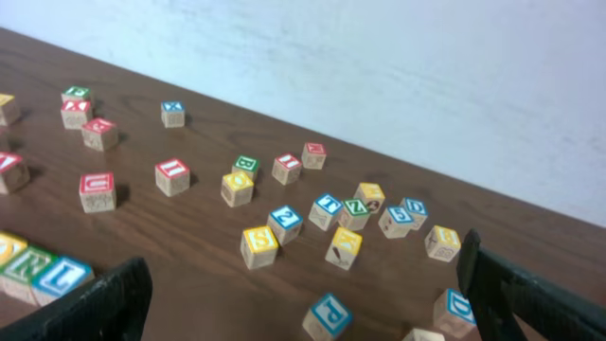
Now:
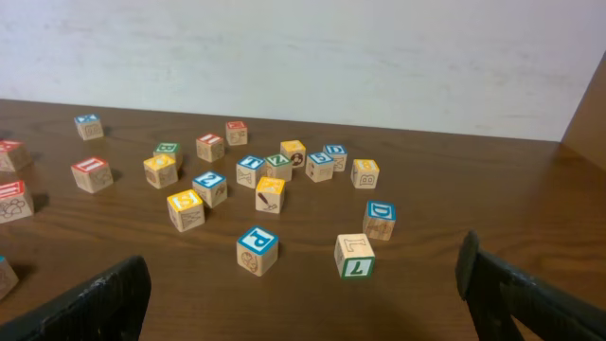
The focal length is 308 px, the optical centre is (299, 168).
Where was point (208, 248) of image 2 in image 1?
[274, 297]
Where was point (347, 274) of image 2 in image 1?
out of view
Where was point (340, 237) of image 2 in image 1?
[415, 331]
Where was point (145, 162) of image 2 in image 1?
[224, 177]
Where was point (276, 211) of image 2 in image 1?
[346, 268]
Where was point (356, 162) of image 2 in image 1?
[437, 229]
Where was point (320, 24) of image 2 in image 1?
[432, 61]
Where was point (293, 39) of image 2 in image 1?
[396, 69]
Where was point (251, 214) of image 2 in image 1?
[319, 263]
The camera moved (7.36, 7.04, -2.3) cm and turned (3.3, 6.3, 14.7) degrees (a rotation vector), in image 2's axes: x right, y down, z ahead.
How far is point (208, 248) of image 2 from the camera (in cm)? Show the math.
In image 1: (274, 297)
Lens distortion: small
Corrected for the turn = (274, 297) rotated by (-3.3, -6.3, -14.7) degrees = (276, 326)
Parallax in y = 326 - 248 = 78 px
Pixels from centre = 326 - 168 = 158 px
Depth = (focal length * move down - pixels from centre * move ahead) / parallax = (308 * 7.04 - 158 * (-2.3)) / 78 = (2168.32 - (-363.4)) / 78 = 2531.72 / 78 = 32.5 cm
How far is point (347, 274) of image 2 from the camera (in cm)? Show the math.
In image 1: out of view, so can't triangulate
Estimated depth: about 30.0 cm
